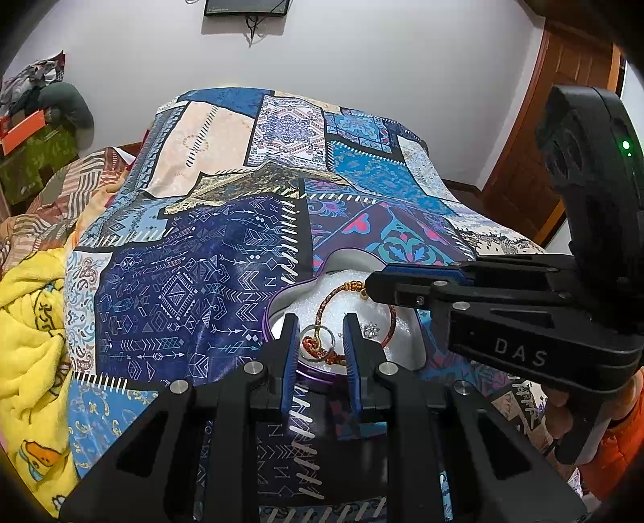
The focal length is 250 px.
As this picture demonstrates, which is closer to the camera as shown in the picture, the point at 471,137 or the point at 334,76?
the point at 334,76

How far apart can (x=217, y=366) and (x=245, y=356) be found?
19mm

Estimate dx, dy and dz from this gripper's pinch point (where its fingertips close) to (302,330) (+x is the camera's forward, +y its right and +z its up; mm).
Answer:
(8, -12, -6)

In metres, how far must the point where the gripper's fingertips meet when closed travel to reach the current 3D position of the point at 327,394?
0.048

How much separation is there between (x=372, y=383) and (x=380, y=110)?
5.183 ft

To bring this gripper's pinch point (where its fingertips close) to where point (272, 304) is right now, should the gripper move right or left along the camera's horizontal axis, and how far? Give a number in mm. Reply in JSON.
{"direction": "left", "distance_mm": 28}

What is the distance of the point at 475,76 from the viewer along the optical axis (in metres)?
1.123

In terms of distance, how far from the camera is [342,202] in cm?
25.7

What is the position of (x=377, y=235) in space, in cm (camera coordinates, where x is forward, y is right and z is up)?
(23.3, 5.2, 2.3)

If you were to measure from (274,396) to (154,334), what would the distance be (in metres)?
0.129

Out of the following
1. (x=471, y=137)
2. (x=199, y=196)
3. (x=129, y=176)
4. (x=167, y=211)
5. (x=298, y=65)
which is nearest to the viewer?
(x=167, y=211)

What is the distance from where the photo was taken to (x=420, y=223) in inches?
10.53

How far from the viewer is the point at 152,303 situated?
14.9 cm

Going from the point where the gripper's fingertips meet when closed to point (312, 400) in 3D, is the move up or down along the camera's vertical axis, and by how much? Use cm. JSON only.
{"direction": "down", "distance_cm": 4.9}

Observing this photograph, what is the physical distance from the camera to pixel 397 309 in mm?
160

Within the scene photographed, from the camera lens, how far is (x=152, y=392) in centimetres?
12.7

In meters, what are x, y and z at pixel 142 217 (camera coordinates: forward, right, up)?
(0.218, -0.201, 0.046)

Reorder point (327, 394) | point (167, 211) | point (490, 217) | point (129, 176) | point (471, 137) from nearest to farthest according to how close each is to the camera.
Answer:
1. point (327, 394)
2. point (167, 211)
3. point (129, 176)
4. point (471, 137)
5. point (490, 217)

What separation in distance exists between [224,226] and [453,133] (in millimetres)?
1902

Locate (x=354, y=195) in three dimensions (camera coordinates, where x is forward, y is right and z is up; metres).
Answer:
(0.275, 0.036, 0.073)

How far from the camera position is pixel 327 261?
0.558 feet

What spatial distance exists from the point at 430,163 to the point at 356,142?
248 mm

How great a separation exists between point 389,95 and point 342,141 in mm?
1029

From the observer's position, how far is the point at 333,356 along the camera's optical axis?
0.434 ft

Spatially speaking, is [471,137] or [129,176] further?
[471,137]

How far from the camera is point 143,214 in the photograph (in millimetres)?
223

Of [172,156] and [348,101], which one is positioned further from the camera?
[348,101]
